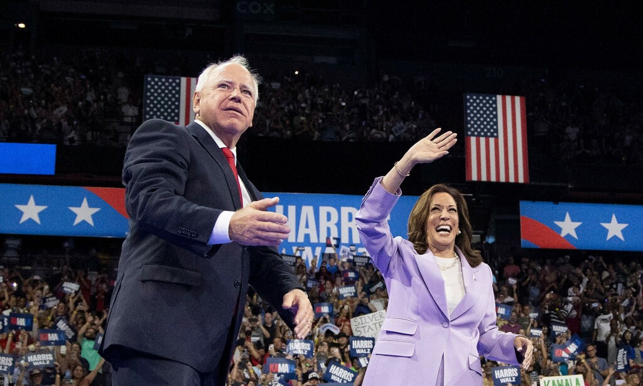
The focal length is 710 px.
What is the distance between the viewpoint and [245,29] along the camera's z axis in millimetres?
17422

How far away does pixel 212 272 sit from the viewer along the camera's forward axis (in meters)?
1.74

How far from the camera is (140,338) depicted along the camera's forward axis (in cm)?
161

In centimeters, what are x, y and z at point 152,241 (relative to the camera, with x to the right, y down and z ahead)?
(-41, 12, 172)

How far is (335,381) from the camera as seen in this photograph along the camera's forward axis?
23.0ft

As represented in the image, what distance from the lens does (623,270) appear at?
12.5 meters

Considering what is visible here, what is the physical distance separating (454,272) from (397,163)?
1.95 ft

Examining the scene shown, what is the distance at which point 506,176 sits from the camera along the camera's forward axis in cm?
1216

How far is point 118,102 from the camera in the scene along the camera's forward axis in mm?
14016

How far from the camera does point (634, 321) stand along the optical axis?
998 centimetres

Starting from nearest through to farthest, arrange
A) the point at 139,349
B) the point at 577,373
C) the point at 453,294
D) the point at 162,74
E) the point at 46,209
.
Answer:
1. the point at 139,349
2. the point at 453,294
3. the point at 577,373
4. the point at 46,209
5. the point at 162,74

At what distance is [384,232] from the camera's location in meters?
2.78

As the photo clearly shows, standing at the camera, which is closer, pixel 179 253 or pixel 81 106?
pixel 179 253

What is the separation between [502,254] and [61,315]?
7.92 metres

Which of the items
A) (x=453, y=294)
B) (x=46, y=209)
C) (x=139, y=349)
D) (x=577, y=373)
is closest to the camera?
(x=139, y=349)

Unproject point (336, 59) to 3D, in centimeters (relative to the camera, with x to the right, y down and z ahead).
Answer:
(37, -336, 1781)

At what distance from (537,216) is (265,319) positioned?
653cm

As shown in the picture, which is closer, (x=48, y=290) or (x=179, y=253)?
(x=179, y=253)

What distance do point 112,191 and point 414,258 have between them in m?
10.3

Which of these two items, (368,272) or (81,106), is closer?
(368,272)

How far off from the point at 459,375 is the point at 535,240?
420 inches

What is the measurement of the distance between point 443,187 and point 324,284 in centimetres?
701

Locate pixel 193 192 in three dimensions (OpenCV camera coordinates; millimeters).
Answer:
(-326, -2, 1790)
